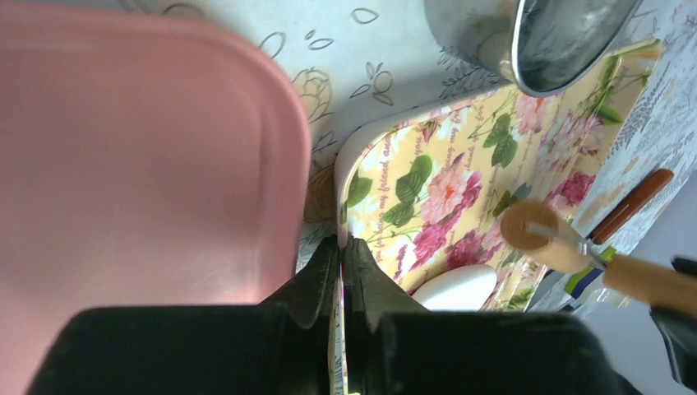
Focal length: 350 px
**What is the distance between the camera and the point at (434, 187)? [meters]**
0.170 meters.

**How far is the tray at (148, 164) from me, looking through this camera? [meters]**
0.091 meters.

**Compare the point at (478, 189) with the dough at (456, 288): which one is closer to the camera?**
The point at (478, 189).

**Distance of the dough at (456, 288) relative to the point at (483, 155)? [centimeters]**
9.2 centimeters.

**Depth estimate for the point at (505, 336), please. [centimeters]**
3.1 centimeters.

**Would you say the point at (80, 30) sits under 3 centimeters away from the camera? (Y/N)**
N.

